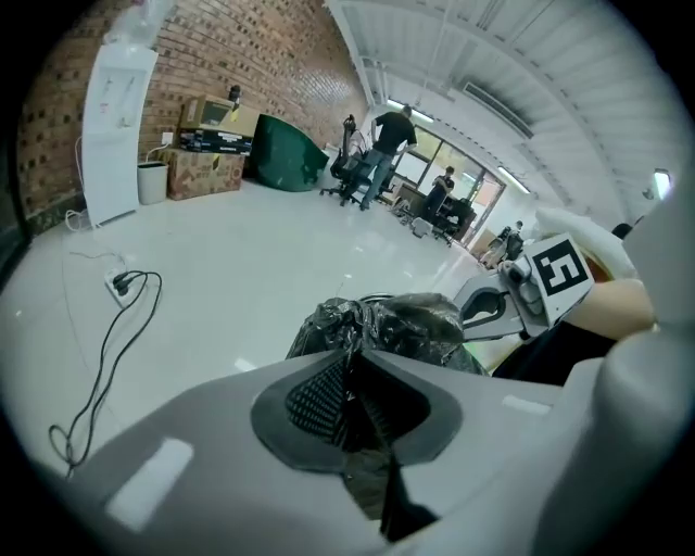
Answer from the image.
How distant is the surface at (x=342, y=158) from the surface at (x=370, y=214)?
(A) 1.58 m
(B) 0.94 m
(B) 0.94 m
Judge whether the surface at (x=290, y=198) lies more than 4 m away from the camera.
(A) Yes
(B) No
(B) No
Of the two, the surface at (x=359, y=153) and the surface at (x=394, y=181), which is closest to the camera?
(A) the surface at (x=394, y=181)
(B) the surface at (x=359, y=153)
(B) the surface at (x=359, y=153)
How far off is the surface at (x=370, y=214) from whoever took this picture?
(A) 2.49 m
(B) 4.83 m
(A) 2.49 m
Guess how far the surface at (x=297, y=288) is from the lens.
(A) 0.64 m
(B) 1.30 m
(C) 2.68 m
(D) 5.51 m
(A) 0.64 m
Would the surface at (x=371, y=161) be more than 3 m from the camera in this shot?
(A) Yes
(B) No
(B) No
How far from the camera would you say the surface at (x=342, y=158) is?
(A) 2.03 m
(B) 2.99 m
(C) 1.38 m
(A) 2.03 m
